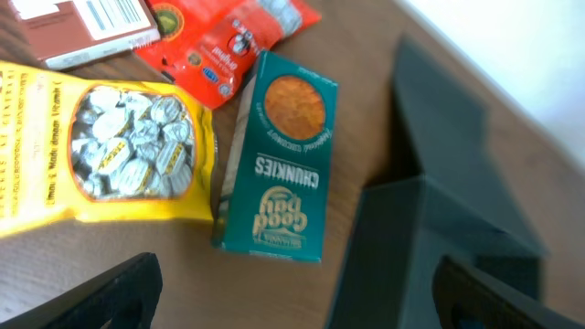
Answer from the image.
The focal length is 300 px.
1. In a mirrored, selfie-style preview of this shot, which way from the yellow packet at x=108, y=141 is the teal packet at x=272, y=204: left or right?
Left
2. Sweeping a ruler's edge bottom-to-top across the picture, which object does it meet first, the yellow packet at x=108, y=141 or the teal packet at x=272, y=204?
The teal packet
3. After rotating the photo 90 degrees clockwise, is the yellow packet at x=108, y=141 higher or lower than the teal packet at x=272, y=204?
Higher
